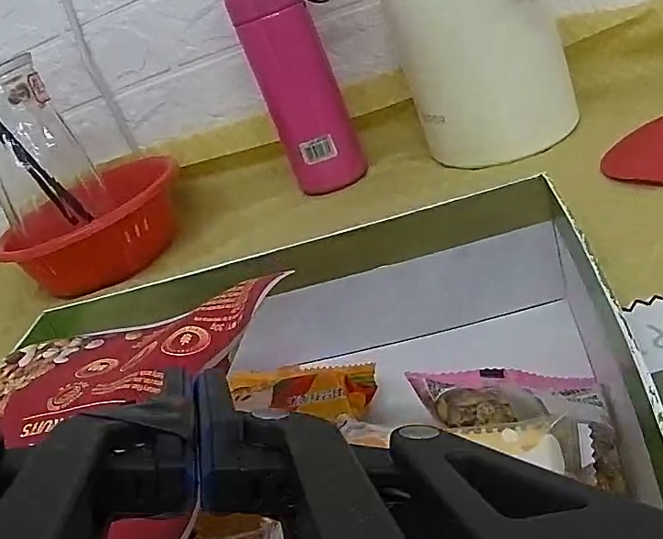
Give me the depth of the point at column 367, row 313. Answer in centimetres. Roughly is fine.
33 centimetres
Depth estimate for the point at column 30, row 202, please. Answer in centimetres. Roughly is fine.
57 centimetres
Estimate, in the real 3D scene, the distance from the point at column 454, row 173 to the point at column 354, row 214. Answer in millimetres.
85 millimetres
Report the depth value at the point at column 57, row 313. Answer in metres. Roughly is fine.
0.36 metres
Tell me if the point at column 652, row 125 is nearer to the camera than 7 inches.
No
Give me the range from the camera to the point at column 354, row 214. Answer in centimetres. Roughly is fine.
53 centimetres
